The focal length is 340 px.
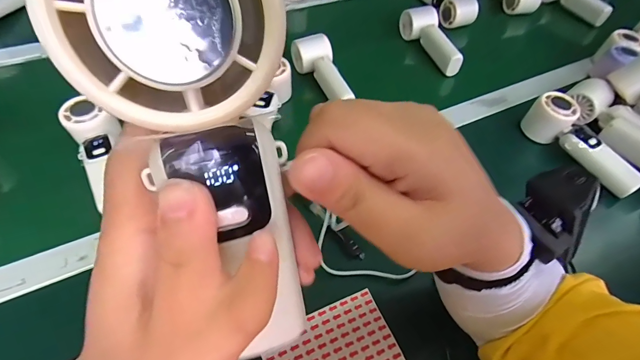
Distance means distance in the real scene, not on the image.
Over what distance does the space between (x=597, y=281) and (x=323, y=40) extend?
0.48 metres

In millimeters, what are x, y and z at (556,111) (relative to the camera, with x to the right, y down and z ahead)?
(320, -93, 455)

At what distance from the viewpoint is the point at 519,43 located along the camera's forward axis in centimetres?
100.7

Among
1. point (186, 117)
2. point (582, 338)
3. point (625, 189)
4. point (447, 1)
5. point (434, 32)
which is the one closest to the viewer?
point (186, 117)

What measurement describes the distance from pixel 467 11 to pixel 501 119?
0.961 ft

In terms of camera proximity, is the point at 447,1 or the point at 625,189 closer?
the point at 625,189

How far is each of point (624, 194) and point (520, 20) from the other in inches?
20.62

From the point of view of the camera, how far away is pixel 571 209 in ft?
0.60

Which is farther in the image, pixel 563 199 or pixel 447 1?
pixel 447 1

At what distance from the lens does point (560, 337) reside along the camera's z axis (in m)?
0.22

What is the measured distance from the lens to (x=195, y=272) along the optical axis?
0.344 ft

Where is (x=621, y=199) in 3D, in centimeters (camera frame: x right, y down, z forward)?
(39.4, 2.6, 43.8)

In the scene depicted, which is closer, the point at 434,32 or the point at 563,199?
the point at 563,199

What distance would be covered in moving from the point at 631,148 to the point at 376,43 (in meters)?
0.84

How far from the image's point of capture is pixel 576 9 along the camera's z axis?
792mm

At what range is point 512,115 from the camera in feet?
1.73

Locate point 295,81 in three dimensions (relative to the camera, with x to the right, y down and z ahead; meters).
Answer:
(-0.043, -0.175, 0.611)

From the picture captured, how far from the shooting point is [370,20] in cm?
113.7

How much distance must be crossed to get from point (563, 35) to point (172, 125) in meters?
1.06

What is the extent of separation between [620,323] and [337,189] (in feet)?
0.71

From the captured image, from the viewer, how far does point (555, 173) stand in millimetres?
195

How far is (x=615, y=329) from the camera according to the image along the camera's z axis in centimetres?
20.4

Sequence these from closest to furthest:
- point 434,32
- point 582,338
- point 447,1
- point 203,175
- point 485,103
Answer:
point 203,175, point 582,338, point 485,103, point 434,32, point 447,1
